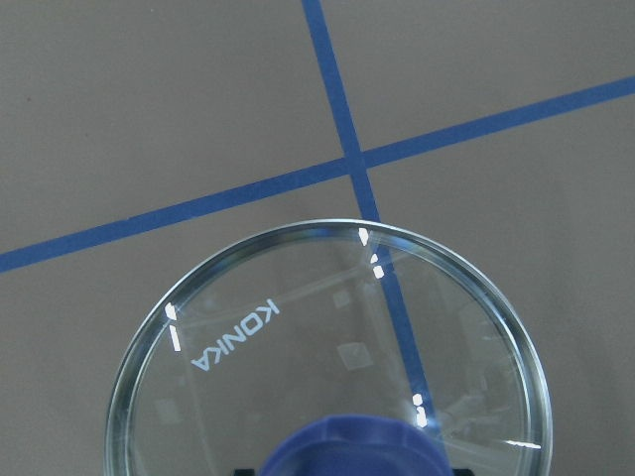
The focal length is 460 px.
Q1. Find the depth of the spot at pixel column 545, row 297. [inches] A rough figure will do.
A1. around 11 inches

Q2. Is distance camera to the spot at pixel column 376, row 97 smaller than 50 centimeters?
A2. yes

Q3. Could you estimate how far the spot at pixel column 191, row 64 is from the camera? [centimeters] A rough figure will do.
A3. around 26 centimeters

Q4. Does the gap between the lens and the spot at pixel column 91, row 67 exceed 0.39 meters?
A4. no

